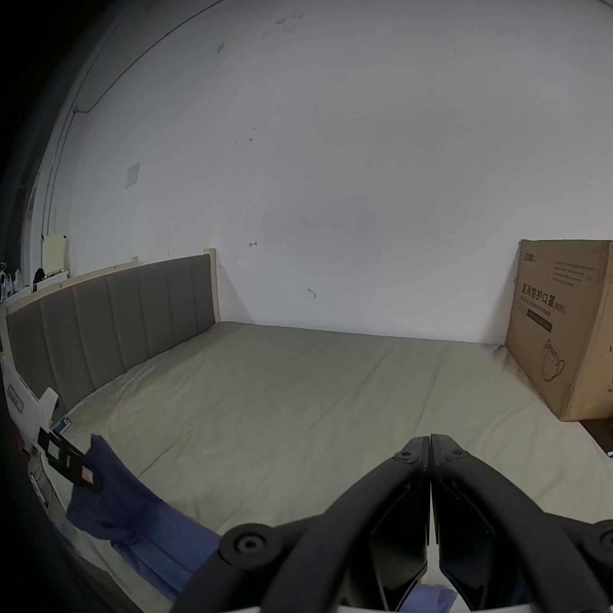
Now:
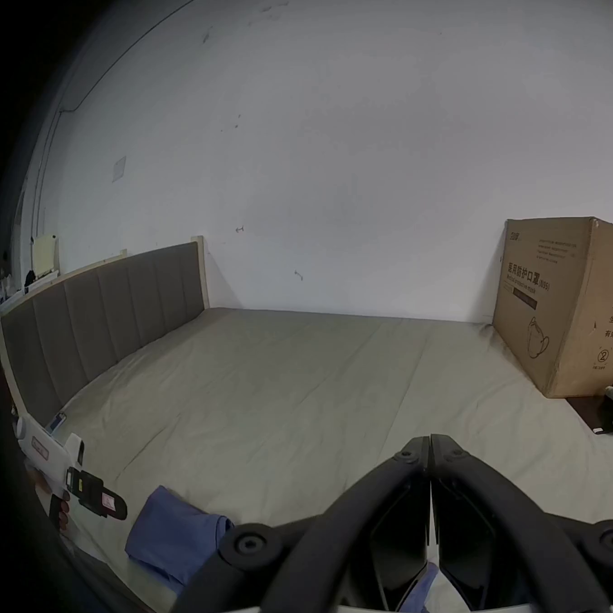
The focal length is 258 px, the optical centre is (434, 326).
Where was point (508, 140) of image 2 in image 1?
[522, 160]
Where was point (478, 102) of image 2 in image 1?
[492, 122]
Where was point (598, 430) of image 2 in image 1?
[612, 454]
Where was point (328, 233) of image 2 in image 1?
[342, 251]
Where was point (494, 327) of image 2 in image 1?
[508, 348]
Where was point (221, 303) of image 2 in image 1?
[232, 317]
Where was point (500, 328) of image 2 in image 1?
[513, 349]
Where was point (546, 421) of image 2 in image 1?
[561, 445]
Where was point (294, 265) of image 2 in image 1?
[307, 282]
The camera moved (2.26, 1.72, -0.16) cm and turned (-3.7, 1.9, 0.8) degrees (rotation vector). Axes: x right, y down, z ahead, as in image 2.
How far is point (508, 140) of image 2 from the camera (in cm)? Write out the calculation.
Match in image 1: (522, 160)
Lens distortion: too large to triangulate
Depth by eye ~ 91.5 cm
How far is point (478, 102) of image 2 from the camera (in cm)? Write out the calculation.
Match in image 1: (492, 122)
Lens distortion: too large to triangulate
Depth by eye ~ 84.1 cm
